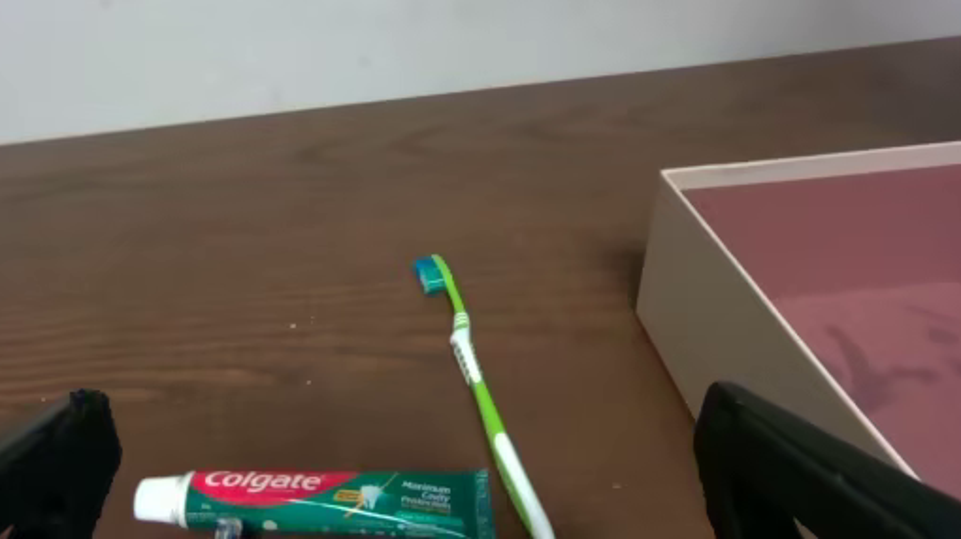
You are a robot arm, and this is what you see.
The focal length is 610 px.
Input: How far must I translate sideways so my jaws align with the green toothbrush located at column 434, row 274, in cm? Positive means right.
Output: 2.6
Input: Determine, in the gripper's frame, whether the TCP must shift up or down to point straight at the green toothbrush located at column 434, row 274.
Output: down
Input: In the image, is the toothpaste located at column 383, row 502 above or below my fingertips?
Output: Below.
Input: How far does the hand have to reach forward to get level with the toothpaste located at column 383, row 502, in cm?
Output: 9.5
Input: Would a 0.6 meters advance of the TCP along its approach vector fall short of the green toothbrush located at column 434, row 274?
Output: No.
